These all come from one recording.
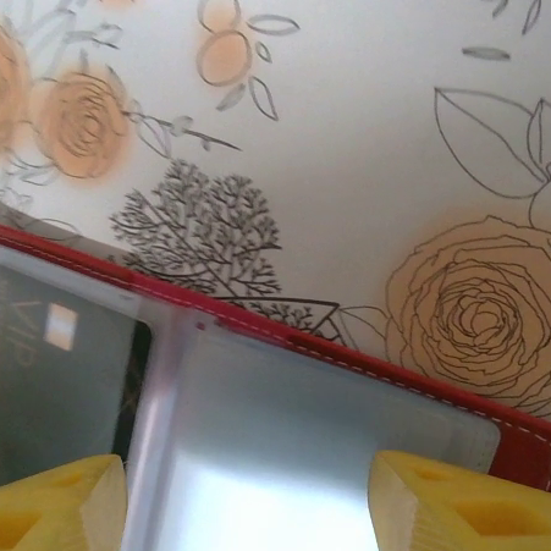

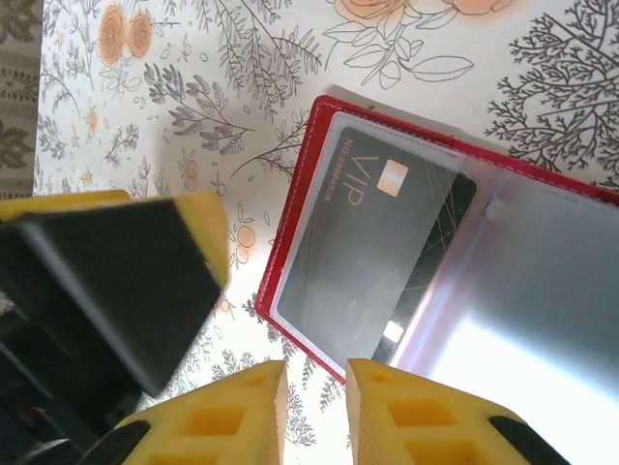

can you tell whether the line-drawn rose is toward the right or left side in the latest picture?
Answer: left
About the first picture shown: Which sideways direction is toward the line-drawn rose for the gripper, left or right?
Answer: right
